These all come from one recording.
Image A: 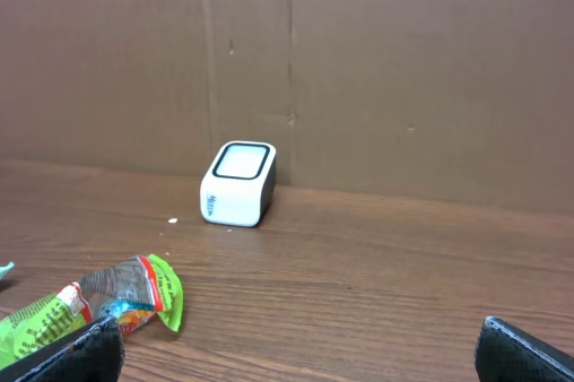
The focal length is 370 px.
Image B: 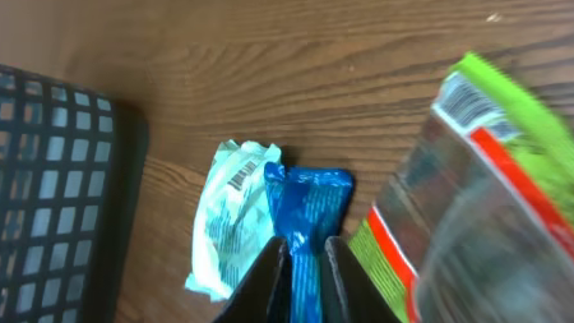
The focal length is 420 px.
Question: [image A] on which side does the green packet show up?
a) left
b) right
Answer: a

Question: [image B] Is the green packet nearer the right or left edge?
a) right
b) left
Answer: a

